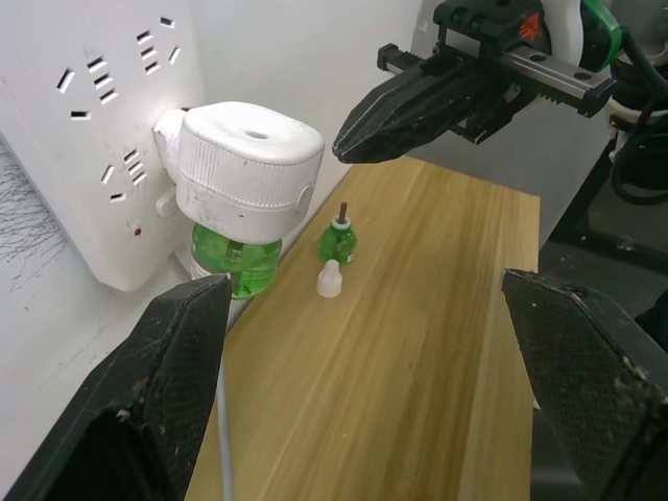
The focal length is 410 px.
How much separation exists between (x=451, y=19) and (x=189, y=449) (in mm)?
194

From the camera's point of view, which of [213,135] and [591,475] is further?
[213,135]

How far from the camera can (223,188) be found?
0.154m

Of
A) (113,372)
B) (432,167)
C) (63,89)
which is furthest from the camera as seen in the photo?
(432,167)

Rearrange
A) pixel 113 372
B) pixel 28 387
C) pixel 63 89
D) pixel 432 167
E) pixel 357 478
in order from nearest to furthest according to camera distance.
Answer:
pixel 113 372 < pixel 63 89 < pixel 28 387 < pixel 357 478 < pixel 432 167

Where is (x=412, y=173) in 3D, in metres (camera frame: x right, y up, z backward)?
(0.118, 0.115, -0.627)

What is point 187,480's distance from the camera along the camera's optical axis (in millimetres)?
72

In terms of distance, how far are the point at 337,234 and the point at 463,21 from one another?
0.978ft

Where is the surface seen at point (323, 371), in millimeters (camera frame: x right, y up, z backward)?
(-12, -114, -384)

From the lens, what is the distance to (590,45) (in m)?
0.203

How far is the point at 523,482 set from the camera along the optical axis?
32.7cm

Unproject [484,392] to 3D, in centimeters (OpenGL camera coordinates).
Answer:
(13.9, -13.4, -38.0)

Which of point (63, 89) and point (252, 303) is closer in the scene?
point (63, 89)

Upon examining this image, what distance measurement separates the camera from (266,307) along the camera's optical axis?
431 mm

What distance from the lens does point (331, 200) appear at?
56.3cm

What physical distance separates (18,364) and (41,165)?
11.2 cm

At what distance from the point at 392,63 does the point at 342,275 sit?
284 mm

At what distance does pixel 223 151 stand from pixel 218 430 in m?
0.272

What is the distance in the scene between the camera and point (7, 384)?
0.617 feet

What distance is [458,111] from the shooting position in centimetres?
18.3

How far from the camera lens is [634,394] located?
0.196 feet

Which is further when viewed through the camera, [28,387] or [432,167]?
[432,167]

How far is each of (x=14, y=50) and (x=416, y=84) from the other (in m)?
0.145
